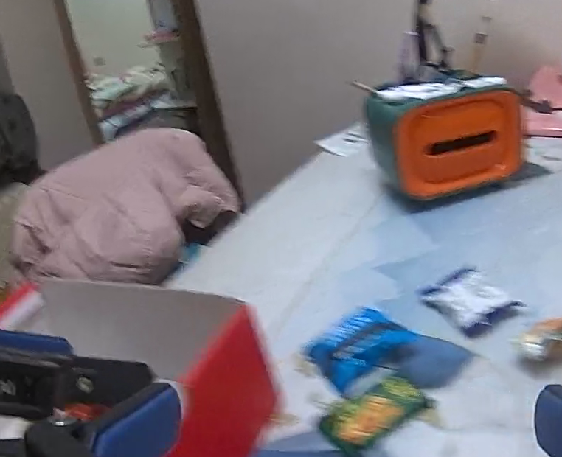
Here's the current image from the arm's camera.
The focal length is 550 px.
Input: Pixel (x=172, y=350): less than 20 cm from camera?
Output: No.
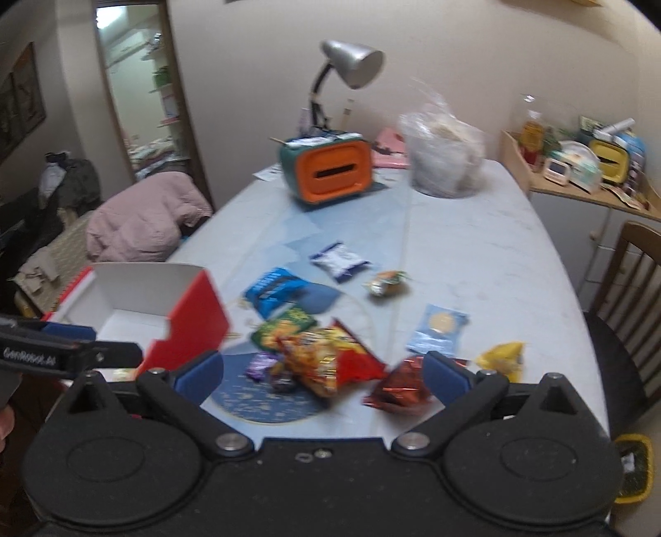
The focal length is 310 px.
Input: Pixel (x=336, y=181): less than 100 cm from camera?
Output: Yes.
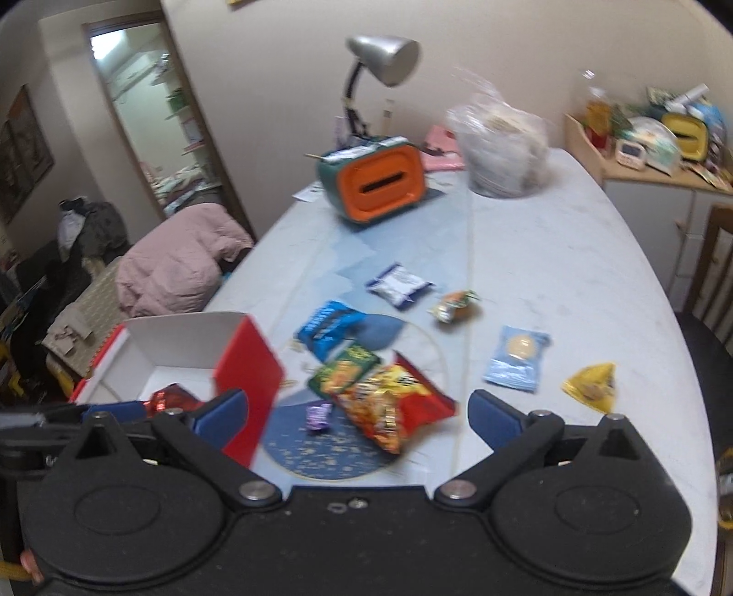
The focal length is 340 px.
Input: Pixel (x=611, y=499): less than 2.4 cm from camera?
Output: No.
